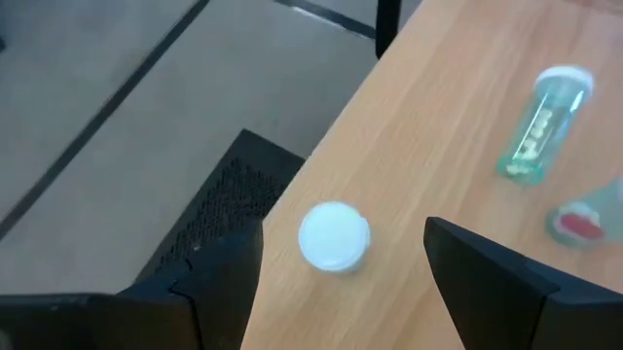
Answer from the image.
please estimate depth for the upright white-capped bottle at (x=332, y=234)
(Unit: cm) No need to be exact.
Approx. 12 cm
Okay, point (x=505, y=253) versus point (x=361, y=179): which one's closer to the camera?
Point (x=505, y=253)
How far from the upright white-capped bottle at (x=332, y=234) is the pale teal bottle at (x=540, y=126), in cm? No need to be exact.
Approx. 14 cm
